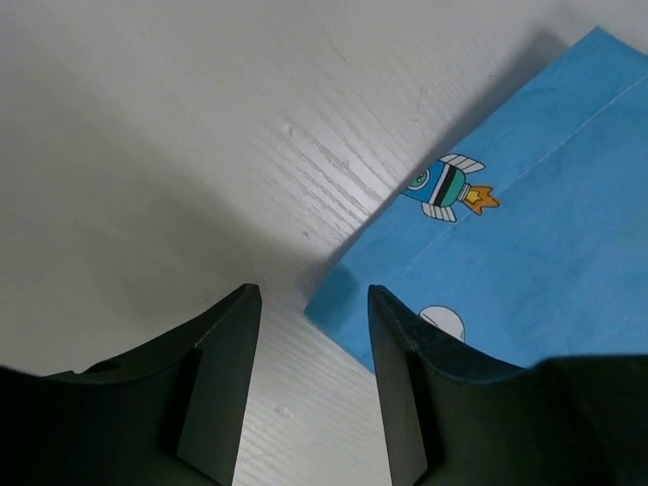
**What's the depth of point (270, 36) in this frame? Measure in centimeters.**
It's roughly 13.7 cm from the lens.

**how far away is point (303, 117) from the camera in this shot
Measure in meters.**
That's 0.147 m.

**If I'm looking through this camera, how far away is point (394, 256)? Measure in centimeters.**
Roughly 16.7 cm.

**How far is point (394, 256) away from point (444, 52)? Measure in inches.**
About 3.4 in apart.

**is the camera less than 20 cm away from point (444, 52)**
Yes

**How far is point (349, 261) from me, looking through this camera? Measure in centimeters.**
It's 16.2 cm away.

